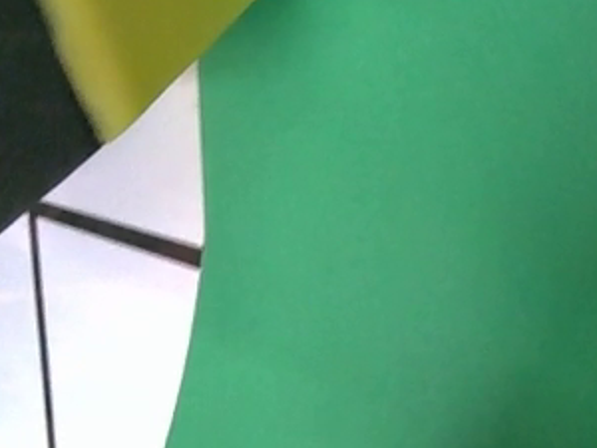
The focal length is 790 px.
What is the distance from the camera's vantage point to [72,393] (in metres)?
0.18

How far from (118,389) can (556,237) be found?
0.11 metres

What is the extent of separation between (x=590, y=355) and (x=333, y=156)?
0.144ft

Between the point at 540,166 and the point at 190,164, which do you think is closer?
the point at 540,166

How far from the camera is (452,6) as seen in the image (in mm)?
92

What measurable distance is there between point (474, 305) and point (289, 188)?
0.03 meters

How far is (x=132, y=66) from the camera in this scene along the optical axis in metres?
0.09

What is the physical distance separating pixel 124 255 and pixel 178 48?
69 millimetres

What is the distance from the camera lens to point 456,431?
0.10 meters

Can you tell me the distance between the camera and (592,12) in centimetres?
8.0

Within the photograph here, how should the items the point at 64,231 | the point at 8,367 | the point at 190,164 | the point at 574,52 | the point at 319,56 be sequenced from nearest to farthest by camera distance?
the point at 574,52 < the point at 319,56 < the point at 190,164 < the point at 64,231 < the point at 8,367

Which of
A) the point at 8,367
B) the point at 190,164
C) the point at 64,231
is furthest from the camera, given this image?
the point at 8,367

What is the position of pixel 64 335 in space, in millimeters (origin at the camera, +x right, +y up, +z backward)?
(-51, -25, -179)

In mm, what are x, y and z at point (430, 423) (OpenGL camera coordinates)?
(18, -27, -103)

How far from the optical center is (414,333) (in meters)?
0.10

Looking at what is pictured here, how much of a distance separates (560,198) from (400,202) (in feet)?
0.07

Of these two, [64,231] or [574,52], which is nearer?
[574,52]

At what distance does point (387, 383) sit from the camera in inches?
4.24

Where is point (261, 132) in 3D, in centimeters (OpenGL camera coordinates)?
(-0.5, 1.3, -11.9)

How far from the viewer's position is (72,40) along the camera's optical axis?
0.283 ft

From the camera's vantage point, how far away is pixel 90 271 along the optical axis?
166mm

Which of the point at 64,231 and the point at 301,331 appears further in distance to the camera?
the point at 64,231
